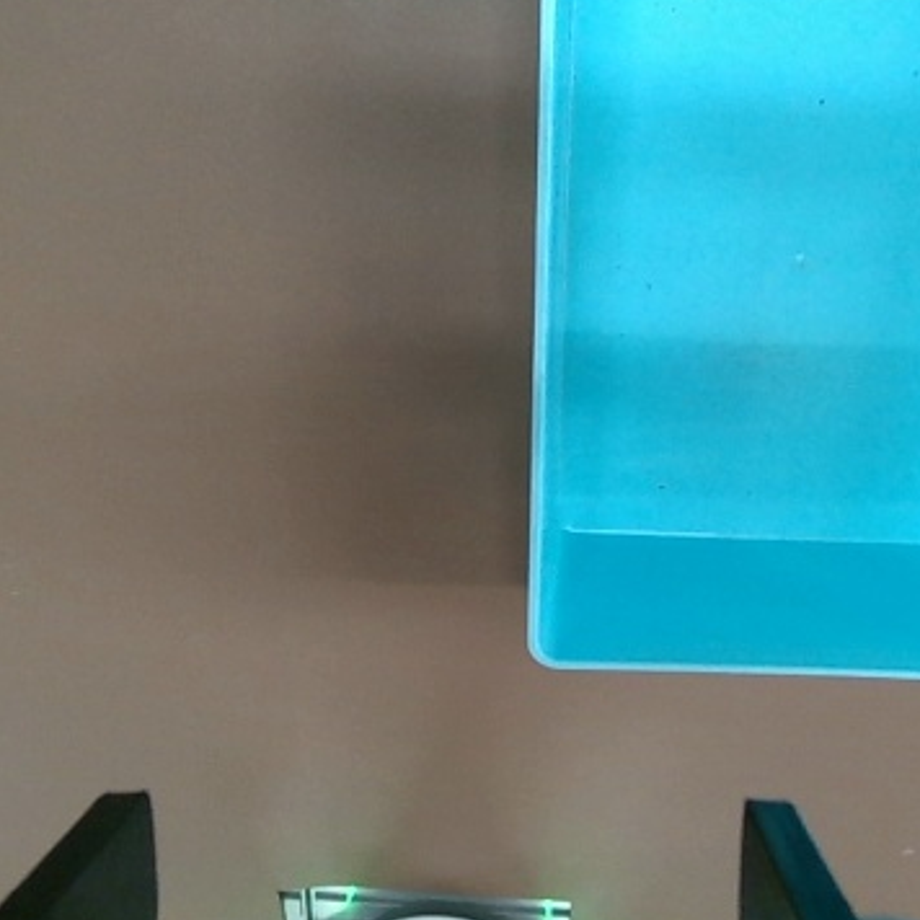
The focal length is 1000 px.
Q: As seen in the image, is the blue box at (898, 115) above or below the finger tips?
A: Above.
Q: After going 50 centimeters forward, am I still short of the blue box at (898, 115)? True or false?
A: False.
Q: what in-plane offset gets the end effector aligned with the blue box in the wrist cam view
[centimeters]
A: 17.6 to the right, then 17.8 up
